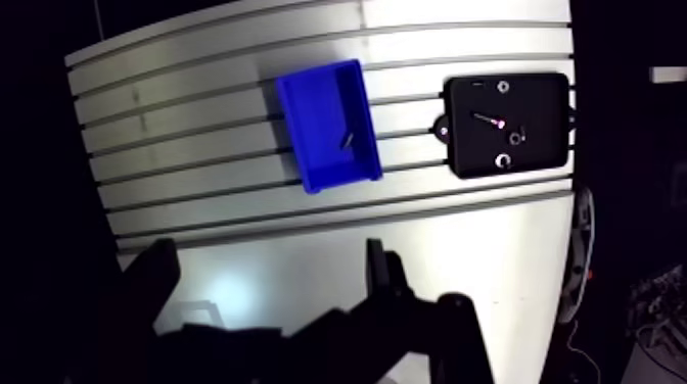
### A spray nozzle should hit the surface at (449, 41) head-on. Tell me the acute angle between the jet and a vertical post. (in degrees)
0 degrees.

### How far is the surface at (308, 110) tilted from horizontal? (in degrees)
3 degrees.

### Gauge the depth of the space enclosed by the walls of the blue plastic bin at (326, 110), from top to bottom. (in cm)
7.0 cm.

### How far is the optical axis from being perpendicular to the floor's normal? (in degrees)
71 degrees.

